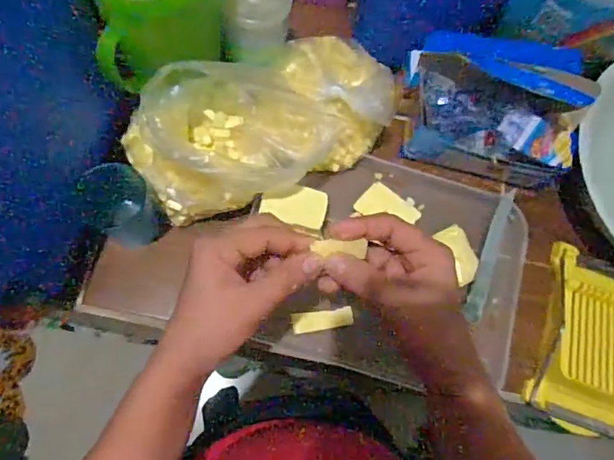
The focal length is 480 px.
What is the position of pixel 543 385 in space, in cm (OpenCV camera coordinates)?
(25.4, 16.8, 52.0)

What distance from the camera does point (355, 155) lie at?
1.820 feet

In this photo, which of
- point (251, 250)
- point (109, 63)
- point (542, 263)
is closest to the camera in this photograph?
point (251, 250)

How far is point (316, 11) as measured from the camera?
624mm

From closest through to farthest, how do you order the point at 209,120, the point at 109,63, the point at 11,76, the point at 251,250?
the point at 251,250 < the point at 11,76 < the point at 109,63 < the point at 209,120

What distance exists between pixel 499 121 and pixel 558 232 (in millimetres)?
158

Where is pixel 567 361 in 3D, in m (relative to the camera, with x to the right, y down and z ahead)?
(0.276, 0.140, 0.515)

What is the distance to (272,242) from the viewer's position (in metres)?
0.329

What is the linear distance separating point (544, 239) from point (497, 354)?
157 mm

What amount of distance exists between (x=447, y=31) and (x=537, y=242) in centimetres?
27.5

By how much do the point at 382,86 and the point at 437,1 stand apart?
16.3cm

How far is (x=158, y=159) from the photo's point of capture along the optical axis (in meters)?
0.464

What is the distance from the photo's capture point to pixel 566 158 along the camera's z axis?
0.540 metres

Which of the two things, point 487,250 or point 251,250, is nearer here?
point 251,250

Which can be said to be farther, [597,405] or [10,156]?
[597,405]

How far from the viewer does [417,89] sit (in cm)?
54.3

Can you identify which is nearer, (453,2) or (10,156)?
(10,156)

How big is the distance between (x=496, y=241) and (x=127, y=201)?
407 millimetres

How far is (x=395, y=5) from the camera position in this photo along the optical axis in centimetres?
59.4

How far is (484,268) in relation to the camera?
53.5cm

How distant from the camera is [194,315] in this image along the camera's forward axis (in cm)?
32.1

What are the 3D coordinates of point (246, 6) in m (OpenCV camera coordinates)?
(-0.060, -0.224, 0.482)

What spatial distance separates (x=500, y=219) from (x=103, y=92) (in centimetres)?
44.2
